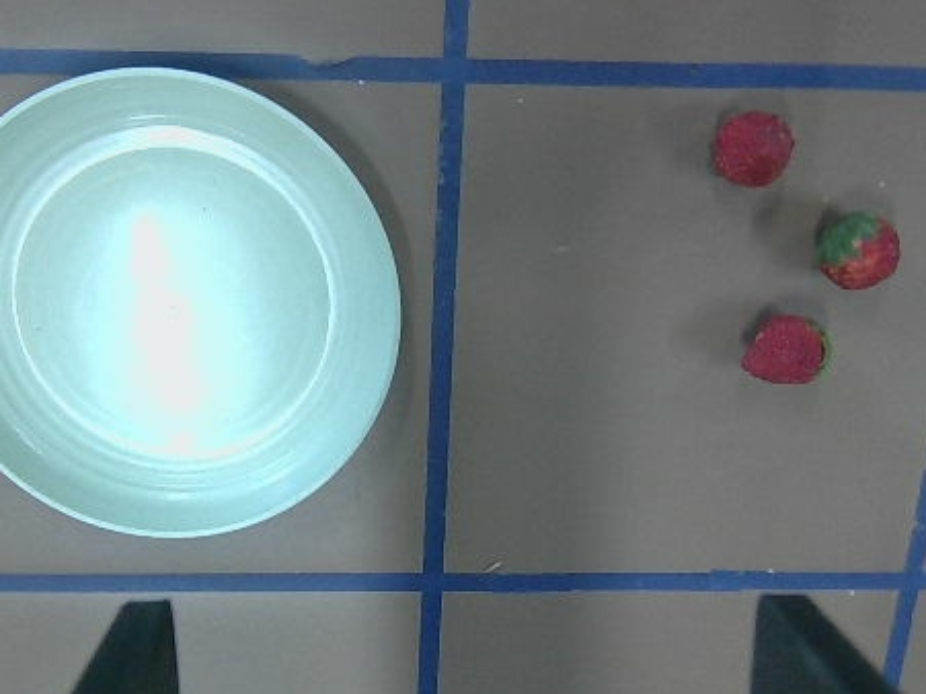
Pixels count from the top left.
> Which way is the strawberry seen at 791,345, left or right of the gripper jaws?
right
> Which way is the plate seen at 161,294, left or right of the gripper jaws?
left
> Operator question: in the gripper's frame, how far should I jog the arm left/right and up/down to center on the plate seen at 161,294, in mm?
117 left and 24 up
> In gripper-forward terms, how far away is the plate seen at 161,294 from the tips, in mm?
259
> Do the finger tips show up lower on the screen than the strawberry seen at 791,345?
yes
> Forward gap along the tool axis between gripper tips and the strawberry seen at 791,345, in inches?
10.2
